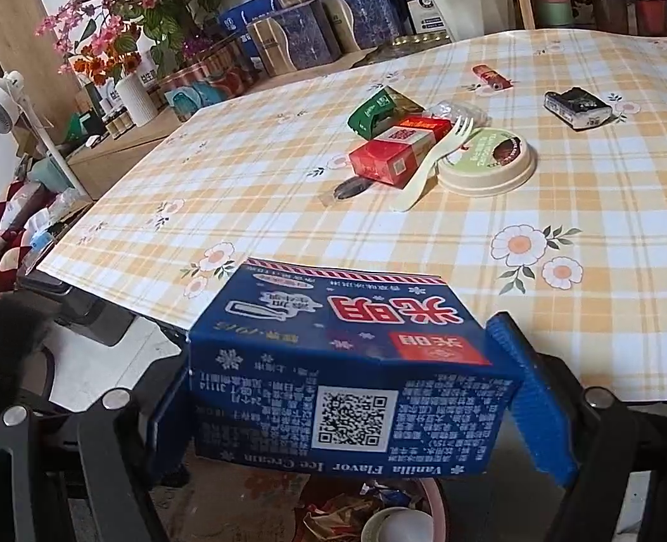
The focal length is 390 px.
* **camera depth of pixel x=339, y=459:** 0.088m
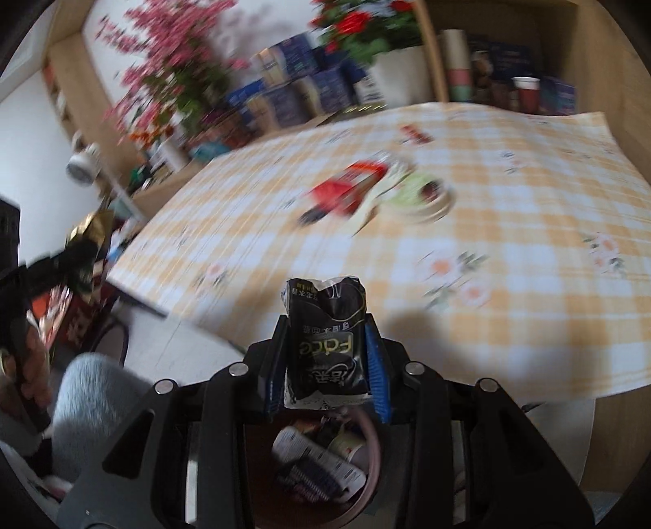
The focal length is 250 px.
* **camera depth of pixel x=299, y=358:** 0.106m
